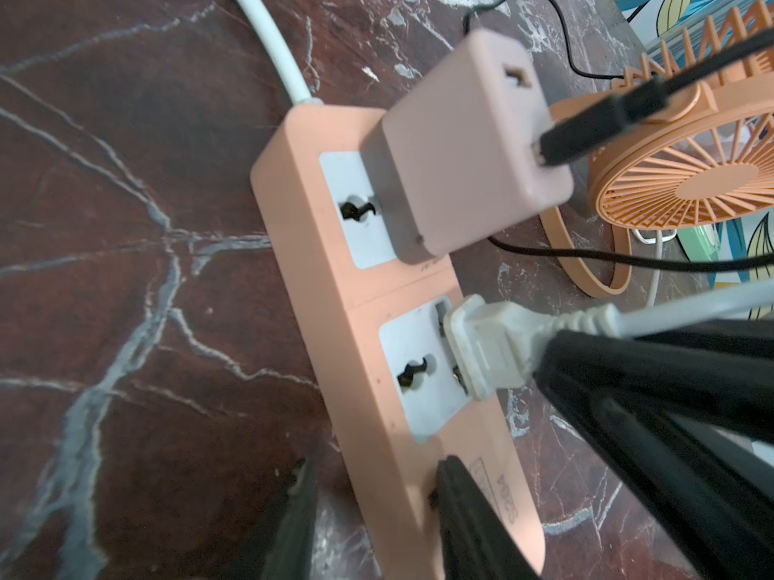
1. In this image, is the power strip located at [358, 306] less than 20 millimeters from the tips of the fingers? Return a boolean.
false
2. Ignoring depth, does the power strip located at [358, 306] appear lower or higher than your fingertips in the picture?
higher
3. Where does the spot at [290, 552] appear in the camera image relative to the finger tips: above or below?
below
